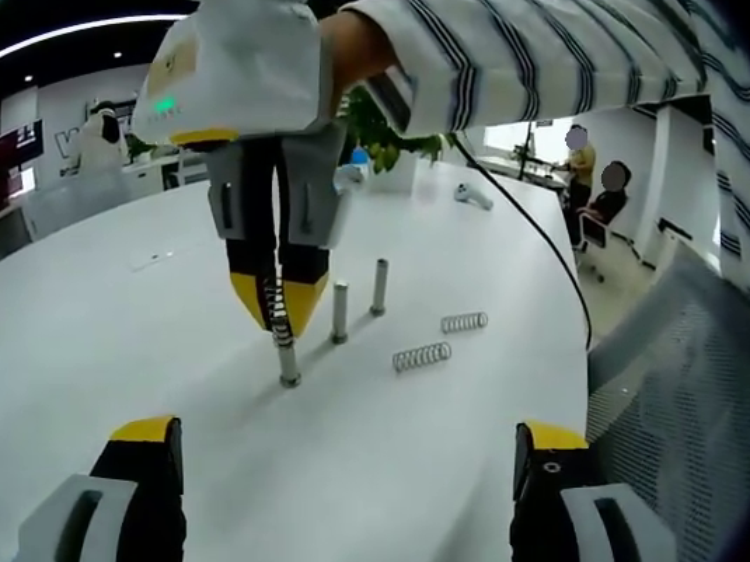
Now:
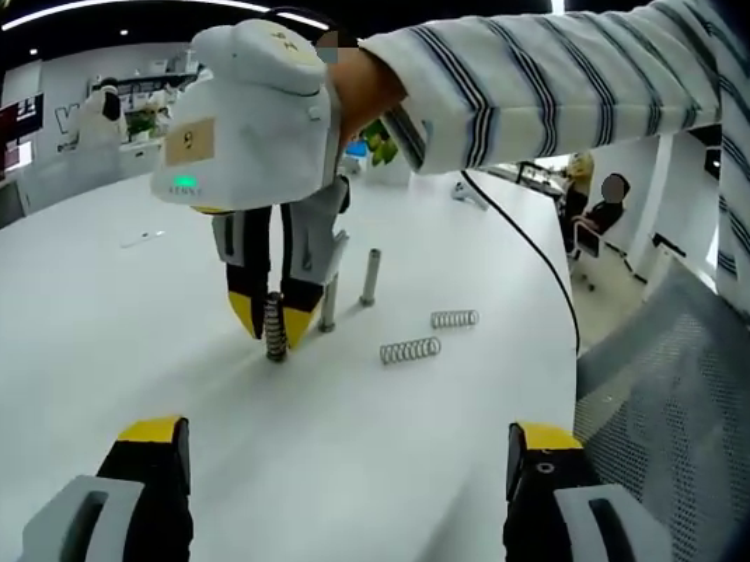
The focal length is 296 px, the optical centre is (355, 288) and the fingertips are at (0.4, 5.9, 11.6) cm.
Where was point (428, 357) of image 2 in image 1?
[439, 363]
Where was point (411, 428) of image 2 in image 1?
[424, 434]
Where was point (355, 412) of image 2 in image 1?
[369, 421]
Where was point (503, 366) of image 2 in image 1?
[514, 366]
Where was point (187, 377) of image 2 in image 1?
[197, 394]
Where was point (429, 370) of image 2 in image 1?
[440, 376]
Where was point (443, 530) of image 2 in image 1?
[453, 539]
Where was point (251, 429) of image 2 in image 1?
[263, 444]
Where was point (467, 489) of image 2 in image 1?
[477, 497]
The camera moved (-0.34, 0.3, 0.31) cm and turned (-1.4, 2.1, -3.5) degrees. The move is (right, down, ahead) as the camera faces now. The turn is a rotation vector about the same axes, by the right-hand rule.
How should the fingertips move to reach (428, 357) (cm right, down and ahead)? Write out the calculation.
Match in image 1: (439, 363)
Lens distortion: small
Without the rotation = (439, 363) rotated by (1.4, -2.1, 3.5) degrees = (423, 359)
Disparity in x = 423 - 428 = -5 px, too small to triangulate
Depth ≈ 24.8 cm
Right of the camera ≈ 6.3 cm
Down from the camera ≈ 6.1 cm
Offset = (right, down, depth) - fingertips = (6.3, 6.1, 24.8) - (0.4, 5.9, 11.6) = (5.9, 0.2, 13.2) cm
Would closing now pinch that exact spot? no
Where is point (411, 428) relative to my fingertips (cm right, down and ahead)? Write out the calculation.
Match in image 1: (424, 434)
Lens distortion: too large to triangulate
Depth ≈ 18.5 cm
Right of the camera ≈ 3.8 cm
Down from the camera ≈ 9.6 cm
Offset = (right, down, depth) - fingertips = (3.8, 9.6, 18.5) - (0.4, 5.9, 11.6) = (3.4, 3.7, 6.9) cm
Would closing now pinch that exact spot? no
